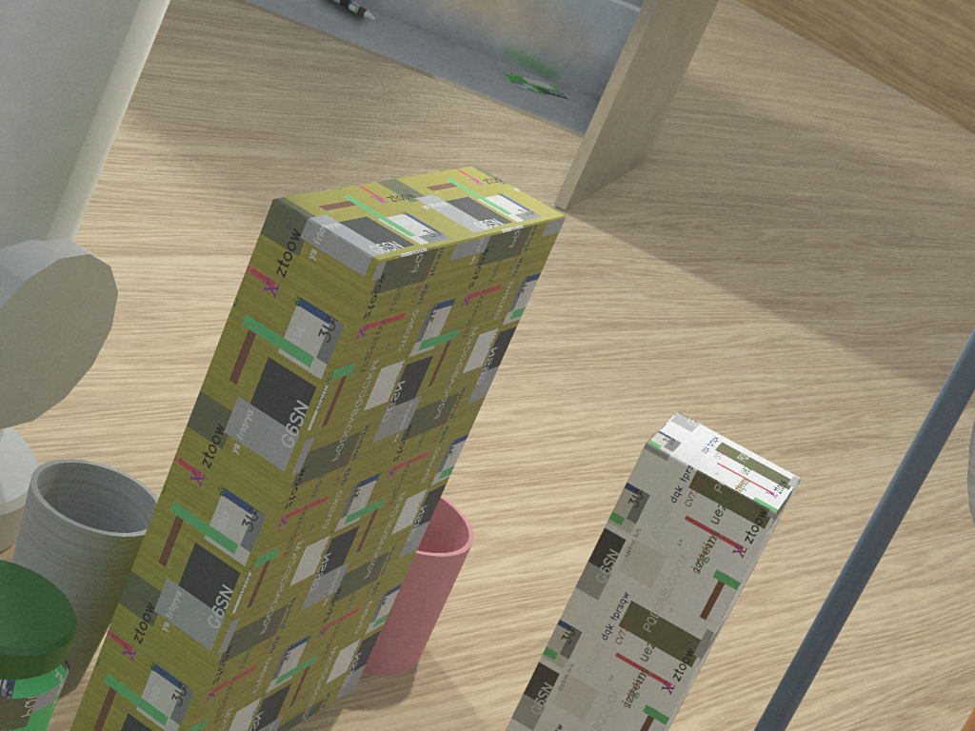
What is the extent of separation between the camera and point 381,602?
99.2 cm

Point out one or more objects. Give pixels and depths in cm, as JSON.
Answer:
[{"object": "cup", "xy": [82, 548], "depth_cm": 87.3}]

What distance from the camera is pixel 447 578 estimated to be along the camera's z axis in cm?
104.5

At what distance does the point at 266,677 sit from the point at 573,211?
121.2 centimetres

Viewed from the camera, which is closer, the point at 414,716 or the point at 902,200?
the point at 414,716

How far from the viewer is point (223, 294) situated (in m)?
1.455

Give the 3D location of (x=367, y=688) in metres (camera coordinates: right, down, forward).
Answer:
(-0.067, 0.181, 1.037)

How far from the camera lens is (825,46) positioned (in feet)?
12.692

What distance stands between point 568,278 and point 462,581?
0.687m

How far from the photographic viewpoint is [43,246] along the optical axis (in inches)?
36.92

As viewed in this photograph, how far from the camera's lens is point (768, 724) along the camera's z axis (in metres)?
1.011

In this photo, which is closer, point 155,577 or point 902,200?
point 155,577

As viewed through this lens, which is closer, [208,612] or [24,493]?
[208,612]

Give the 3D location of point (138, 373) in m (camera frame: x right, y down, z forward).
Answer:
(-0.239, 0.006, 1.274)

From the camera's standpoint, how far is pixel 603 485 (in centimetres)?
141.6

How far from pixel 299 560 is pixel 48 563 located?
0.123 m

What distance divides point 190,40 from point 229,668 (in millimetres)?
1318

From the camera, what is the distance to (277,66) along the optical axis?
6.896 ft
